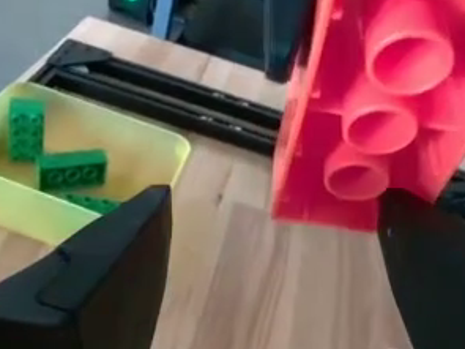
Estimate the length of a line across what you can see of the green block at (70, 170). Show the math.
Actual size ≈ 5.9 cm
Edges: (40, 173), (106, 167)
Apparent size = √((106 − 40)² + (173 − 167)²) = 66 px
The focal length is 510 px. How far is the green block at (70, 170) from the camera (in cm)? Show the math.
Depth = focal length × actual size / apparent size = 510 × 5.9 / 66 = 45.6 cm
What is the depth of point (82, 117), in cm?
50.0
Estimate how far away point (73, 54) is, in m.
0.631
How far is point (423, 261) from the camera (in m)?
0.086
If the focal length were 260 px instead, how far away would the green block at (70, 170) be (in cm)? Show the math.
Depth = focal length × actual size / apparent size = 260 × 5.9 / 66 = 23.2 cm
